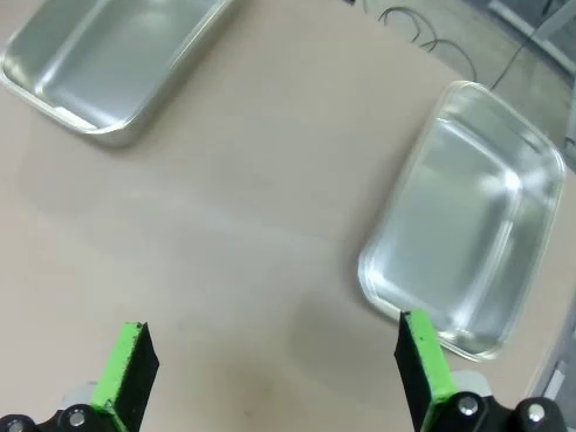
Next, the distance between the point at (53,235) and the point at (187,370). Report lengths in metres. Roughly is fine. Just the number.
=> 0.14
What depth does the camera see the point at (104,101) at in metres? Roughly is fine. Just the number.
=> 0.30
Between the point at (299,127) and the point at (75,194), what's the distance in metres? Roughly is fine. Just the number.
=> 0.18
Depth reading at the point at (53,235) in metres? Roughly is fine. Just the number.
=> 0.28
